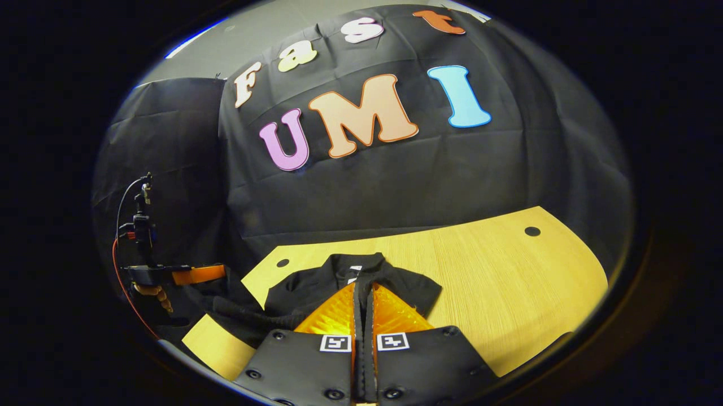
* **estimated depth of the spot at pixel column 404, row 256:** 49.0 centimeters
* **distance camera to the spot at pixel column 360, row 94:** 55.5 centimeters
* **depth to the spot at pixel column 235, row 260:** 96.1 centimeters
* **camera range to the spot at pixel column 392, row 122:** 57.8 centimeters
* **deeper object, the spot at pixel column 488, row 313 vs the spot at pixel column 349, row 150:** the spot at pixel column 349, row 150
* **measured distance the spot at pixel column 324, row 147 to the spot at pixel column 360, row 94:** 28.8 centimeters
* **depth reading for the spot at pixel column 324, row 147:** 69.8 centimeters
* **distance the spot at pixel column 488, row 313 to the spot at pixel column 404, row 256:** 29.3 centimeters
